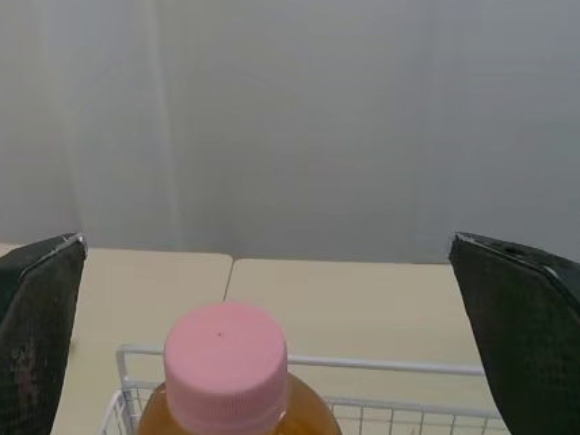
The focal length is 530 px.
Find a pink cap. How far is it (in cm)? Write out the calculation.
Pixel: (225, 350)
Edges: (166, 372), (286, 372)
Size in the image = 286 - 166 = 120 px
True size: about 2.5 cm
Distance = focal length * true size / size in the image = 530 * 2.5 / 120 = 11.0 cm
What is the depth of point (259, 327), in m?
0.121
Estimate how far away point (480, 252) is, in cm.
9.1
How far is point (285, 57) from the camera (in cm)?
81.0
